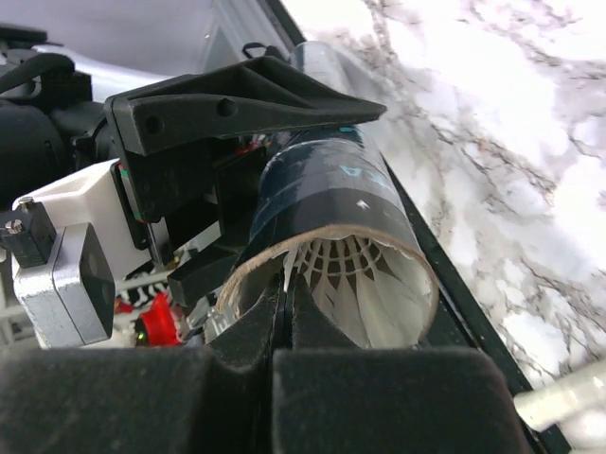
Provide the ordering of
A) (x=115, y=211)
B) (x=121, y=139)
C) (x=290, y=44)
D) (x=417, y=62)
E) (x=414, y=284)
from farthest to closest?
1. (x=290, y=44)
2. (x=417, y=62)
3. (x=115, y=211)
4. (x=121, y=139)
5. (x=414, y=284)

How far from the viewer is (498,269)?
33.9 cm

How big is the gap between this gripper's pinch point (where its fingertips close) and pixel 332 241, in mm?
27

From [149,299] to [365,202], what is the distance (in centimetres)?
212.3

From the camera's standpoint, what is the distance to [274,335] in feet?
0.28

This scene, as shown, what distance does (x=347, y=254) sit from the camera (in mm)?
161

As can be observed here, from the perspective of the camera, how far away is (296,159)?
16.1cm

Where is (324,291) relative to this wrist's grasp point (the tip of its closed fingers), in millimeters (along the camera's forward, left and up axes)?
(7, -14, -7)

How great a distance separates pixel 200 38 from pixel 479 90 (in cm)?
55.9

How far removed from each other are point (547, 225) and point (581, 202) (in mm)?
30

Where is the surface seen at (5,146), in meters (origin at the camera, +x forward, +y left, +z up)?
(0.185, 0.152, 0.042)

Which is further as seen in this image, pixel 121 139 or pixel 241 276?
pixel 121 139

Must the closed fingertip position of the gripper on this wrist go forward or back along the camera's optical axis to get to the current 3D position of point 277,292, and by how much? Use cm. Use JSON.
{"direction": "back", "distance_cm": 3.2}

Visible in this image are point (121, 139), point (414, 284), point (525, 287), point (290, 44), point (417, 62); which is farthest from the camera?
point (290, 44)

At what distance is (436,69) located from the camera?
35.5 cm

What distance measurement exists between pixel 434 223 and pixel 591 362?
17.3 cm

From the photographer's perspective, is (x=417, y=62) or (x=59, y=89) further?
(x=417, y=62)

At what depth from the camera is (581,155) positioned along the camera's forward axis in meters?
0.28

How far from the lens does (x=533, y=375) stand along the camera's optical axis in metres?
0.33

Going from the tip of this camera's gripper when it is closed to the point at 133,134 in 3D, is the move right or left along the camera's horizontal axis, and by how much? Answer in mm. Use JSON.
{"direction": "left", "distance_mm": 64}

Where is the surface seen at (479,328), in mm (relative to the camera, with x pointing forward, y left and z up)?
(367, -173, -99)

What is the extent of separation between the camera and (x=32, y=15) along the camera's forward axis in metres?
0.53

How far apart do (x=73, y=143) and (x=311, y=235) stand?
0.611 feet

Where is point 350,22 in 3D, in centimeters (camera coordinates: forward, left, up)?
(42.3, -5.2, 23.8)

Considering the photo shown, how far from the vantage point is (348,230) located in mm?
109

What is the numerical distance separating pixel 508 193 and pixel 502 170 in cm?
2.1
